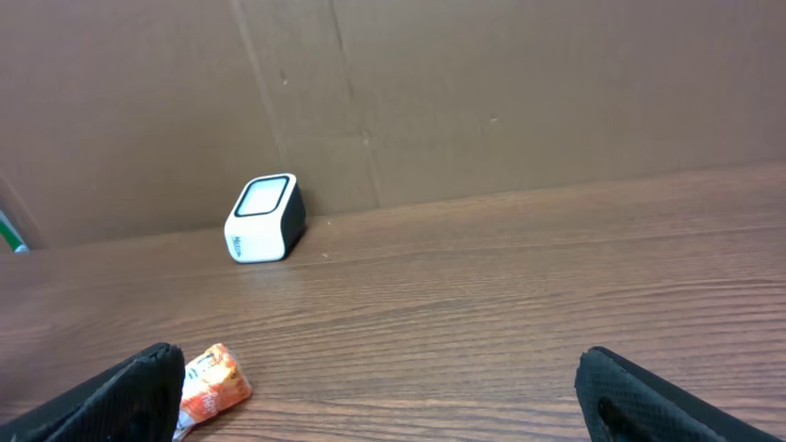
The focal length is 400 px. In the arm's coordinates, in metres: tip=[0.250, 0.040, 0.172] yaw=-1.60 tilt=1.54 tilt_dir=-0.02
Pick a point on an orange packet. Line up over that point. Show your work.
Orange packet: pixel (216, 387)
Spot straight below the gripper: below the picture
Offset right in the picture ≈ -0.172 m
Offset up in the picture ≈ 0.151 m
Picture right, in the arm's axes = (cos(yaw), sin(yaw)) = (cos(-1.60), sin(-1.60)) = (-0.029, -1.000)
Picture up, in the arm's axes = (-sin(yaw), cos(yaw)) = (1.000, -0.029)
Move = offset right · picture right + offset up · picture up = -0.172 · (-0.029, -1.000) + 0.151 · (1.000, -0.029) = (0.156, 0.168) m
Target = tip + move = (0.250, 0.040) + (0.156, 0.168) = (0.406, 0.208) m
Distance to move = √(0.156² + 0.168²) = 0.229 m
Lined up already (within 0.02 m)? 0.229 ≥ 0.02, so no
